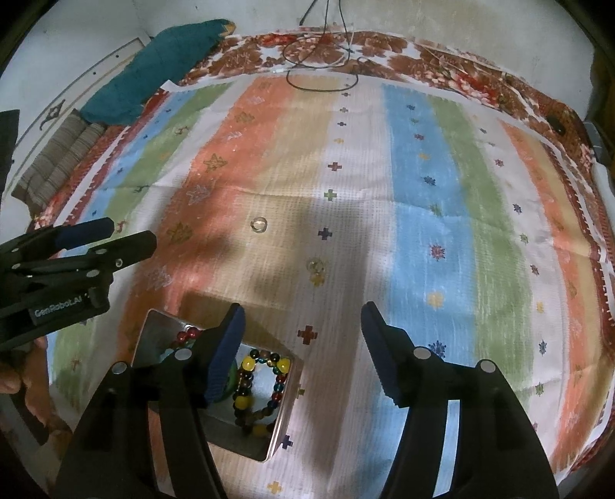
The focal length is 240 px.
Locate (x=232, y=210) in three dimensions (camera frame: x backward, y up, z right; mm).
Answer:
(-300, 54, -98)

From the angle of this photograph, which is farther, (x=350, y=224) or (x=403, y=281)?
(x=350, y=224)

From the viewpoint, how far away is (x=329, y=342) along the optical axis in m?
0.220

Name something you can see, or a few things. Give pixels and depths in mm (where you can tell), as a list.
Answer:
- multicoloured bracelet (261, 384)
- tin (154, 334): 182 mm

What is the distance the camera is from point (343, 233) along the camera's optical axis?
275 millimetres

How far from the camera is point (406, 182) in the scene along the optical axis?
0.991 ft

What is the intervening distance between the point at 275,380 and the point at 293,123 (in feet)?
1.301

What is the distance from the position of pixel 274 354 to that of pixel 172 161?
36.9cm

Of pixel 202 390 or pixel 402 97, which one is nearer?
pixel 202 390

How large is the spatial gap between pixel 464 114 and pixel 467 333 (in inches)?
19.99

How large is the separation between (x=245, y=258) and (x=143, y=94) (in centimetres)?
69.3

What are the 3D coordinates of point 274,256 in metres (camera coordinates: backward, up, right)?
(-0.268, -0.005, -0.037)

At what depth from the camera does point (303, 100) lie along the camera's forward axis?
41.5 centimetres

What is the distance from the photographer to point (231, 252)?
10.74 inches

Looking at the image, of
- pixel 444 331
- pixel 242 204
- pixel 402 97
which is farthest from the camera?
pixel 402 97

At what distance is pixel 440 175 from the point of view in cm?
30.8

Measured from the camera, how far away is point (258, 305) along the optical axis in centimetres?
24.3

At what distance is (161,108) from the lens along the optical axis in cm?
49.1
